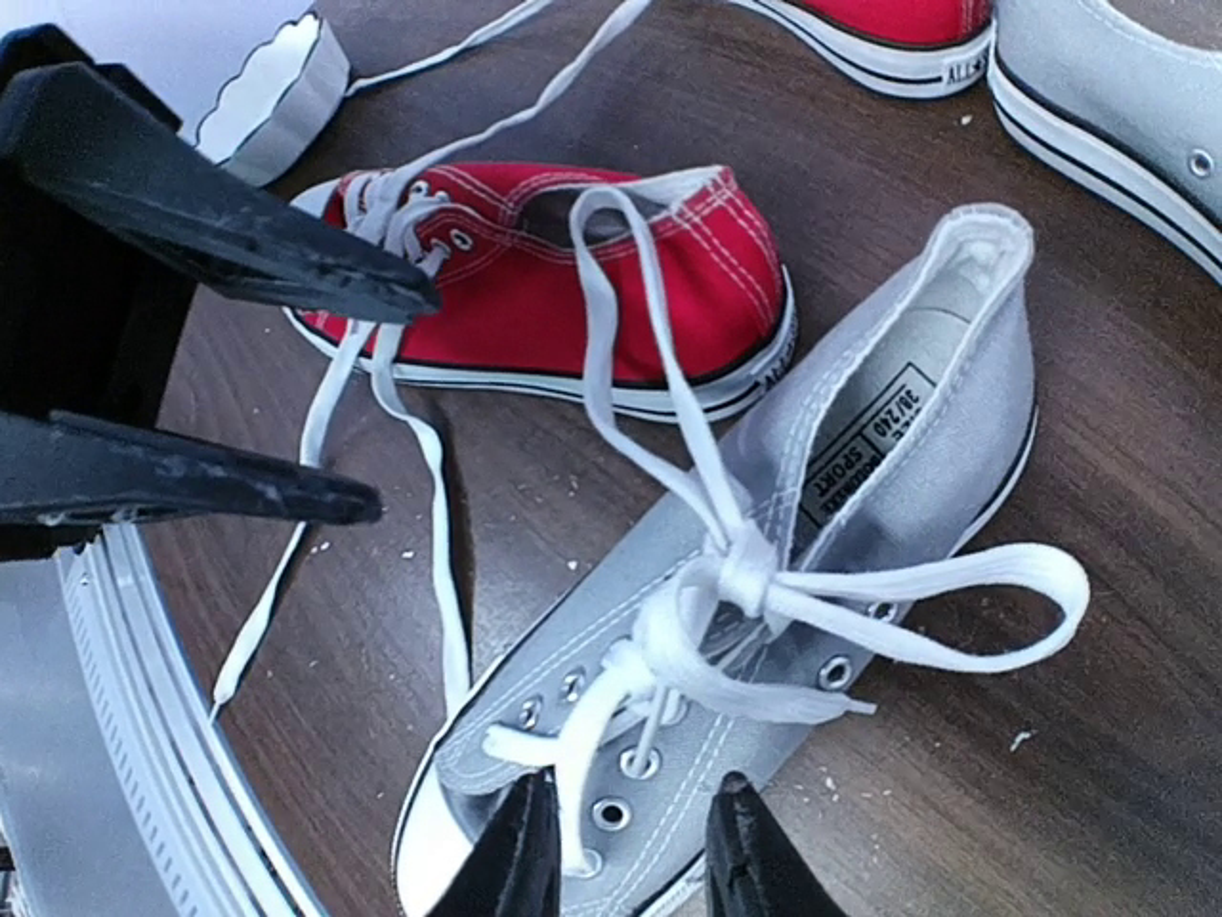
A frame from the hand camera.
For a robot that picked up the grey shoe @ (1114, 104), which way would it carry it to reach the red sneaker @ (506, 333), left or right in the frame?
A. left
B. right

A

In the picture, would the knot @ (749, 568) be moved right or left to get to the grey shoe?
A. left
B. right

B

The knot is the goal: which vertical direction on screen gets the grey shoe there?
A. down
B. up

A

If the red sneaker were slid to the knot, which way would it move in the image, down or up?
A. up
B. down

B

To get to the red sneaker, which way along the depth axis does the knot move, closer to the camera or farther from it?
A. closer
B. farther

B

